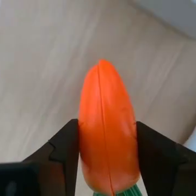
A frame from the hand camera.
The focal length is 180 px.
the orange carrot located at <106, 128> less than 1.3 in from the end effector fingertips yes
